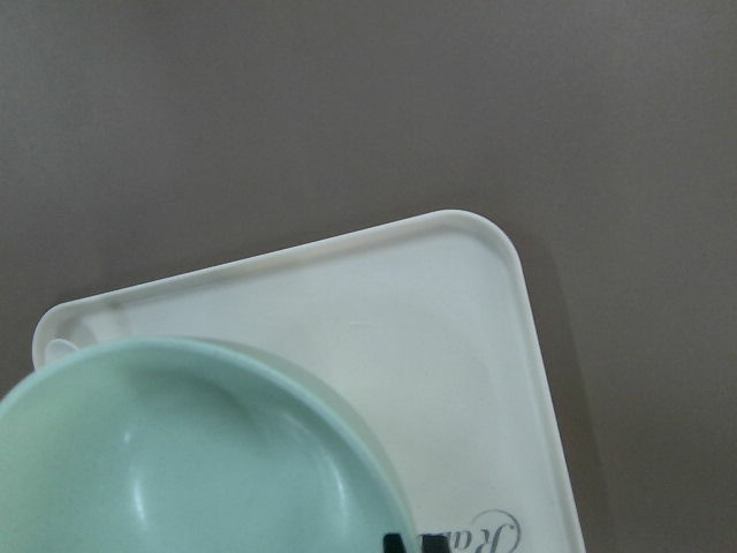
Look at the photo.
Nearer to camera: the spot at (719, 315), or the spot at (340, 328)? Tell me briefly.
The spot at (719, 315) is the nearer one.
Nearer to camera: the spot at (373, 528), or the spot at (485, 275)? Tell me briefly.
The spot at (373, 528) is the nearer one.
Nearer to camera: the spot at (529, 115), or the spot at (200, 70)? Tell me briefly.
The spot at (529, 115) is the nearer one.
